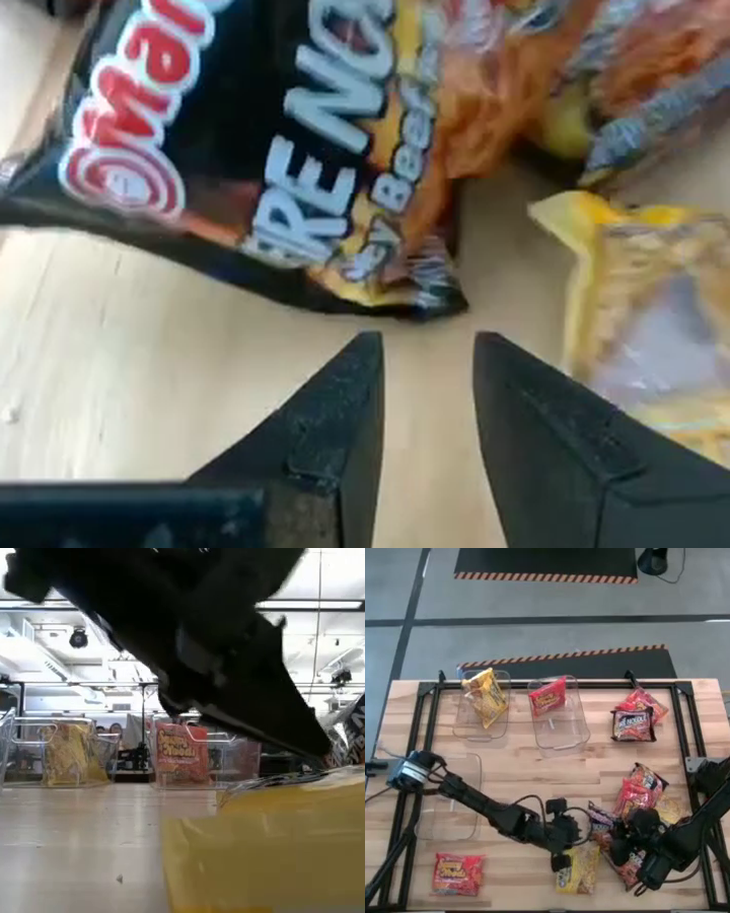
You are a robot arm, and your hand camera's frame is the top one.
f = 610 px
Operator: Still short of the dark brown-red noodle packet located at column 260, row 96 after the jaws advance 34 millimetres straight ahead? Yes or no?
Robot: no
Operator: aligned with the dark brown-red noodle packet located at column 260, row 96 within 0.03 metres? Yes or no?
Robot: no
